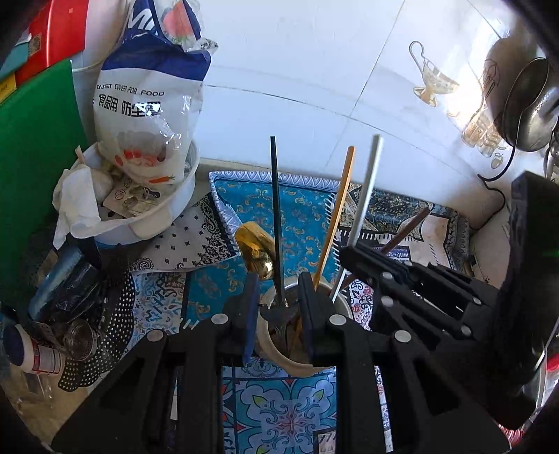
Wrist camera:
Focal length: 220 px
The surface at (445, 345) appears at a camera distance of 61 mm.
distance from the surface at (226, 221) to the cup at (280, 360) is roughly 184 mm
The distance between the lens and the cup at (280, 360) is 148 mm.
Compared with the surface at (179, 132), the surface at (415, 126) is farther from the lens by 89 mm.
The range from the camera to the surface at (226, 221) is 275 mm.
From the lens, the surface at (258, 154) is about 327 mm away.
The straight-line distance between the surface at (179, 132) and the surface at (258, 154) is 163 mm.
